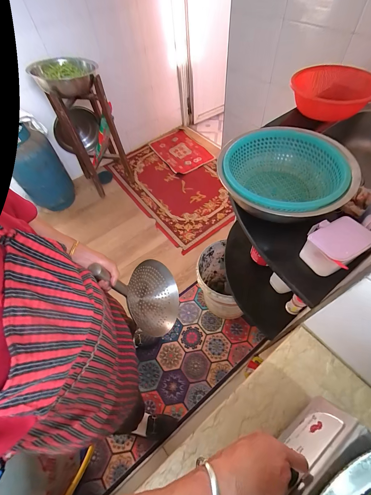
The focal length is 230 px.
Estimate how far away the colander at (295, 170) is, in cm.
63.0
